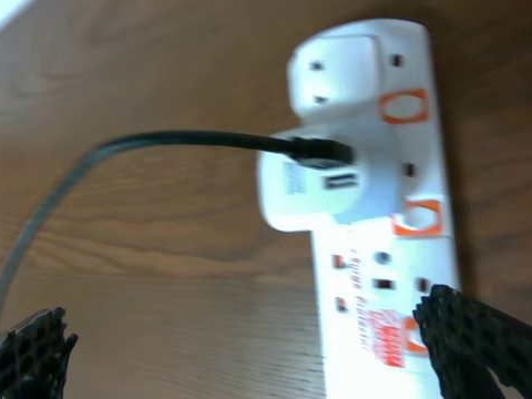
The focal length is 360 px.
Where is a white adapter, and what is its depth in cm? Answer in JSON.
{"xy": [369, 205], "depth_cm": 15.1}
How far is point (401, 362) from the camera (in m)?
0.168
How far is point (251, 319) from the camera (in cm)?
25.1
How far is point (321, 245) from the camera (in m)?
0.194
